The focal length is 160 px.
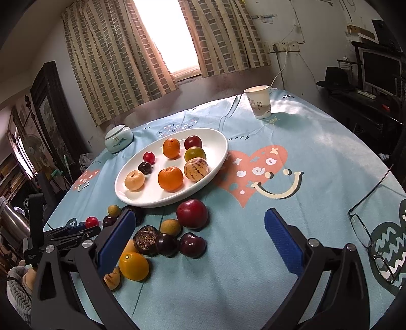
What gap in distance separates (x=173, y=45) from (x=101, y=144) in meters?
1.22

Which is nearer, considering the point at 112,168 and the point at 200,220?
the point at 200,220

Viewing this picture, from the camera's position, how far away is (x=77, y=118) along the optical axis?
125.8 cm

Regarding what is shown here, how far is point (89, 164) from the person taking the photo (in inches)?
42.44

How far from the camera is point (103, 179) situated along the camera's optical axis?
423 mm

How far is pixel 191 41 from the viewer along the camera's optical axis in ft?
2.79

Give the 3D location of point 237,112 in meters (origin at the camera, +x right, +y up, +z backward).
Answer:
(0.123, 0.184, -0.498)

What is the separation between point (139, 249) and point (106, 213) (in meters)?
0.17

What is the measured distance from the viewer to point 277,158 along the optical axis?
0.25 metres

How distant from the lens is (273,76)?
0.91 meters

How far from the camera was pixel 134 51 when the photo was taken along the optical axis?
2.703ft

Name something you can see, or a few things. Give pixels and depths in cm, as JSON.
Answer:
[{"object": "red plum", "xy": [192, 214], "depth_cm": 18.7}]

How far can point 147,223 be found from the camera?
9.18 inches

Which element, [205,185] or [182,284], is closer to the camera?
[182,284]

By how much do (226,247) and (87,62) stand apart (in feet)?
5.13

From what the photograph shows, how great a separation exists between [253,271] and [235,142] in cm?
27.3

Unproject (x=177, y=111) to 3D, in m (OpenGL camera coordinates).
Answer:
(-0.188, 0.436, -1.185)

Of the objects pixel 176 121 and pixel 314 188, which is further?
pixel 176 121
